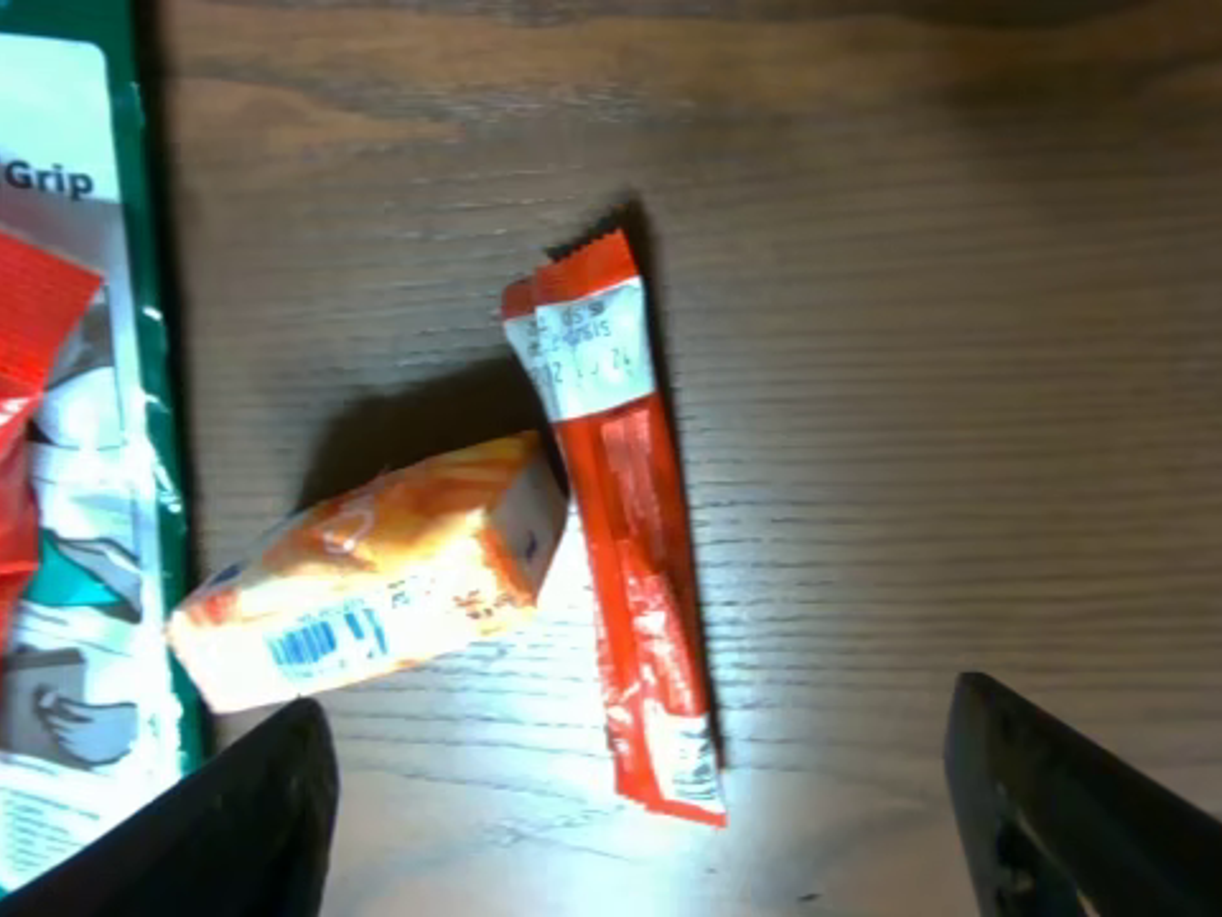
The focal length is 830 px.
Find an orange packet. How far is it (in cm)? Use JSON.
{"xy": [393, 574], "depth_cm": 15.3}
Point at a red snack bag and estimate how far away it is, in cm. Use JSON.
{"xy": [574, 309], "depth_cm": 17.1}
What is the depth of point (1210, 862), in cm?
5.7
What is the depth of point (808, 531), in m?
0.199
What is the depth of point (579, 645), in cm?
21.6
